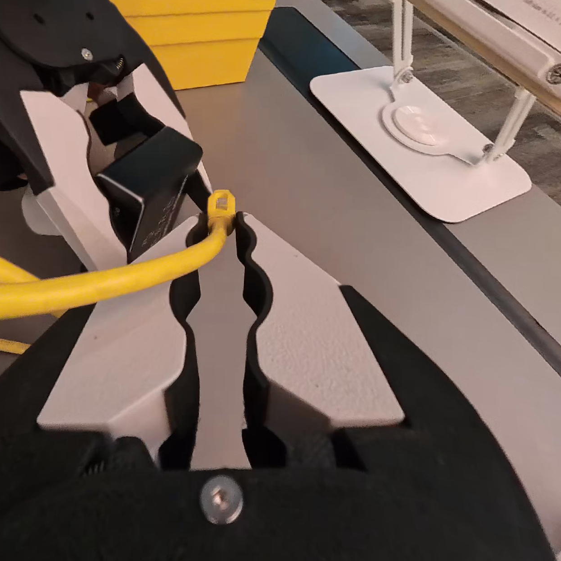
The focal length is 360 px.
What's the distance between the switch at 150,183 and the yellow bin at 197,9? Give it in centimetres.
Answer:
Somewhere around 21 centimetres.
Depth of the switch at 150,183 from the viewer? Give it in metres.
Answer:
About 0.16 metres from the camera.
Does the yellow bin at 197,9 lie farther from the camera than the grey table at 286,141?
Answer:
no
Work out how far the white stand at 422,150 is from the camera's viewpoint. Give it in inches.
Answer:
The depth is 15 inches.
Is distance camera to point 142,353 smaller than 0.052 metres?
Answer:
no
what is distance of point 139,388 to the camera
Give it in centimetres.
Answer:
7 centimetres or so.
